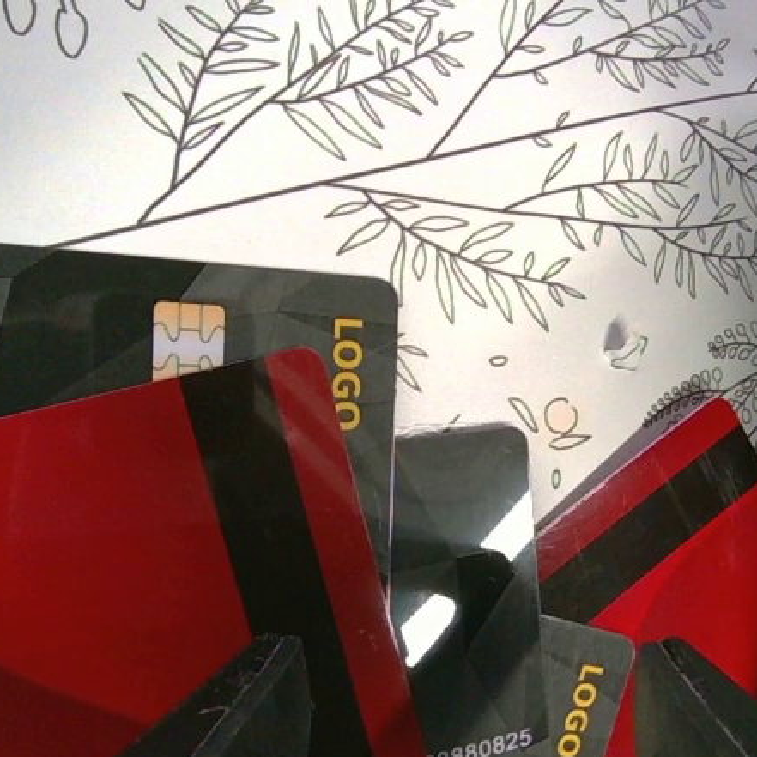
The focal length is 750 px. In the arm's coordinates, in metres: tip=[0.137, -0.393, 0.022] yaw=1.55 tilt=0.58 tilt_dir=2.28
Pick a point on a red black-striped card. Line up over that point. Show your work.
Red black-striped card: at (115, 531)
Where the gripper would land: (430, 641)
Error right in the picture ≈ -0.040 m
Error up in the picture ≈ 0.020 m
Picture right, in the arm's axes = (cos(yaw), sin(yaw)) = (cos(1.55), sin(1.55)) = (0.021, 1.000)
Picture up, in the arm's axes = (-sin(yaw), cos(yaw)) = (-1.000, 0.021)
Move = error right × picture right + error up × picture up = -0.040 × (0.021, 1.000) + 0.020 × (-1.000, 0.021) = (-0.021, -0.040) m
Goal = tip + move = (0.137, -0.393) + (-0.021, -0.040) = (0.116, -0.433) m
Length of the move = √((-0.021)² + (-0.040)²) = 0.045 m
Lined up already (within 0.02 m)? 0.045 ≥ 0.02, so no
